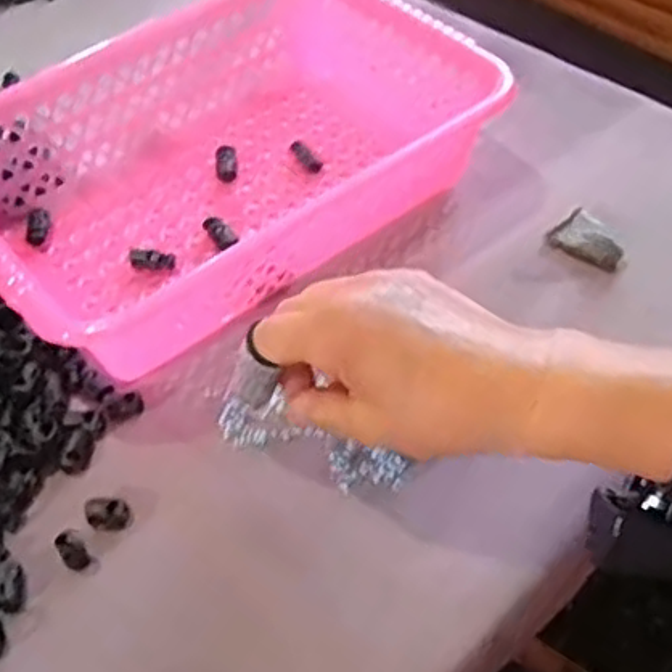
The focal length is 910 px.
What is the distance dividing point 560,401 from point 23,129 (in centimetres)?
37.7

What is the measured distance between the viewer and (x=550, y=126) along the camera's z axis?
620mm

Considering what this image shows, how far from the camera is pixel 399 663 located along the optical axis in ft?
1.309

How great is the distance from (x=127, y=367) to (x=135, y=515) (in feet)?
0.275

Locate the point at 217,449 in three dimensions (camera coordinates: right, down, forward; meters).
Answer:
(-0.060, 0.058, 0.458)

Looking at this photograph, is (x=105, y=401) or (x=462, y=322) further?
(x=105, y=401)

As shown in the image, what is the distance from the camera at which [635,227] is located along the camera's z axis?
56.6 centimetres

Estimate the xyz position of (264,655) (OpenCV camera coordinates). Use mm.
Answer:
(-32, 142, 401)

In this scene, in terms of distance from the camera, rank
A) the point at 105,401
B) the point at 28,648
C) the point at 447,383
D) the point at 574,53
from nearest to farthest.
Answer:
the point at 447,383 < the point at 28,648 < the point at 105,401 < the point at 574,53

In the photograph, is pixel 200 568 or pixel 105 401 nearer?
pixel 200 568

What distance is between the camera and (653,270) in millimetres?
549

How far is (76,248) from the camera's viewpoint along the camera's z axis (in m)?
0.556

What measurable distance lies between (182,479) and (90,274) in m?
0.160

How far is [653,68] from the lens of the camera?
1425 mm

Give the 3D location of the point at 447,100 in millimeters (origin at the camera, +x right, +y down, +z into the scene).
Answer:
(68, -144, 559)

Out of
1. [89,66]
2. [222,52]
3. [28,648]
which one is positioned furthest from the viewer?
[222,52]

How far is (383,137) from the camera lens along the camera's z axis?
1.960 feet

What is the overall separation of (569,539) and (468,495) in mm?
49

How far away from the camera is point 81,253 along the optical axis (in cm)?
55.3

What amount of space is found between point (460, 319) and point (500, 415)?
4.4 cm

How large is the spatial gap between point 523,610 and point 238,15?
0.428 m

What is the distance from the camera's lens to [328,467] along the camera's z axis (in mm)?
447
